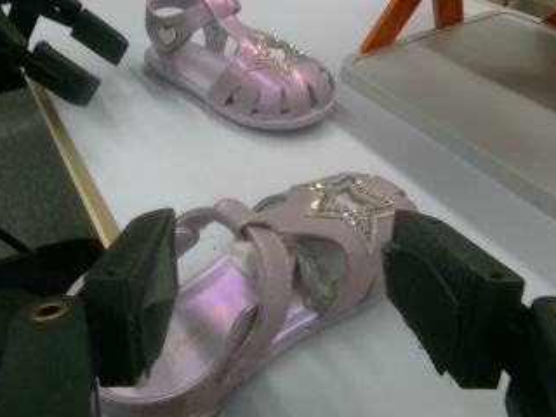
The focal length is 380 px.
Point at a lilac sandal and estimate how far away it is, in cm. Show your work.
Position in the image: (268, 87)
Edge pixels: (208, 104), (254, 30)
Apparent size = sqrt((254 - 208)^2 + (104 - 30)^2) = 87 px
Physical size: about 6.3 cm
Depth = focal length * physical size / apparent size = 380 * 6.3 / 87 = 27.5 cm
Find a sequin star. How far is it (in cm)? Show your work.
Position in the image: (344, 200)
Edge pixels: (309, 184), (376, 221)
Apparent size = sqrt((376 - 309)^2 + (221 - 184)^2) = 77 px
Physical size: about 3.5 cm
Depth = focal length * physical size / apparent size = 380 * 3.5 / 77 = 17.3 cm
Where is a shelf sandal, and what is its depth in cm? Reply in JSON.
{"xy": [317, 230], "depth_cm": 15.6}
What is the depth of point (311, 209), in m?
0.165
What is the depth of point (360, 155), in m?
0.267
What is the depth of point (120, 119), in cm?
29.4
